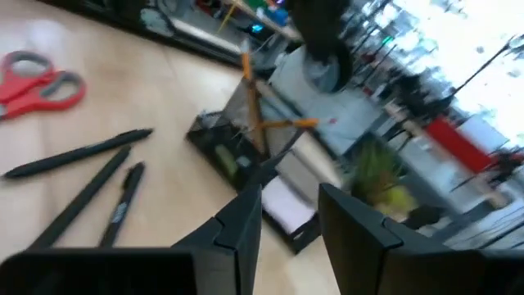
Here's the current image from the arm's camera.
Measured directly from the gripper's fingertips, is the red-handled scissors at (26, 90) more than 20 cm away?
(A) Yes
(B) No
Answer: (A) Yes
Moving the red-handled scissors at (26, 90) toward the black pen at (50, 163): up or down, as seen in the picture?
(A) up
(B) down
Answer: (B) down
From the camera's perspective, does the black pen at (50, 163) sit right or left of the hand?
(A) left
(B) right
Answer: (A) left
